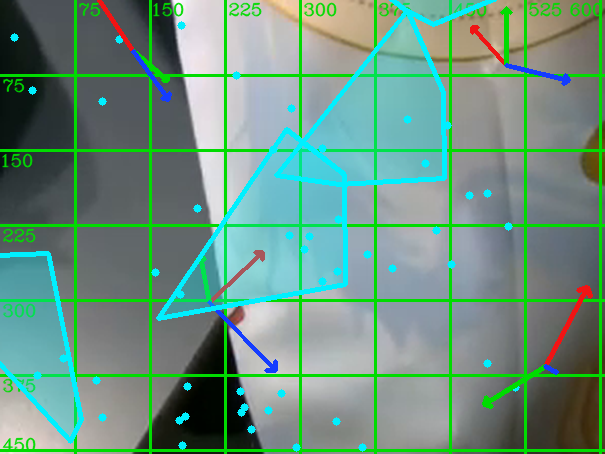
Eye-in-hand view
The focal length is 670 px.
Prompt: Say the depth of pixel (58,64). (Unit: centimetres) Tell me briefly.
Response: It's 26.7 centimeters away.

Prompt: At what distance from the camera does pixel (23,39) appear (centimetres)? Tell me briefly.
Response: The camera is 26.9 centimeters from pixel (23,39).

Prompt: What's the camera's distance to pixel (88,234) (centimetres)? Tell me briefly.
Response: Close to 25.0 centimeters.

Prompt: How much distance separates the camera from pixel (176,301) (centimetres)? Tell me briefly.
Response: Depth: 24.4 centimeters.

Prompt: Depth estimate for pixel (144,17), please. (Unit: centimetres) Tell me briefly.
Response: Roughly 27.4 centimeters from the viewpoint.

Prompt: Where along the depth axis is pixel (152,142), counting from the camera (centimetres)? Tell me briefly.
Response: I'd estimate 26.3 centimeters.

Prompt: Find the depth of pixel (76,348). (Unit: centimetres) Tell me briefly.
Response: The camera is 23.7 centimeters from pixel (76,348).

